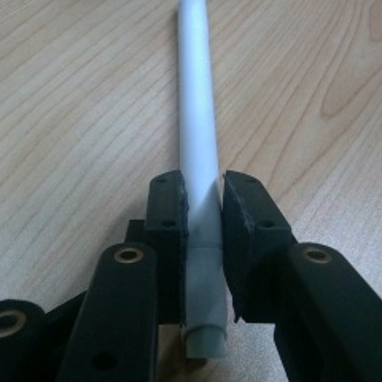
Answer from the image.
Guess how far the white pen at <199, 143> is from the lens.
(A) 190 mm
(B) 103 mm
(B) 103 mm
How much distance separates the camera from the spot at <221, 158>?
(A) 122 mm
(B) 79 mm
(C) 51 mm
(A) 122 mm
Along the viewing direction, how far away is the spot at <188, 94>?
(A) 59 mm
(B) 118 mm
(B) 118 mm
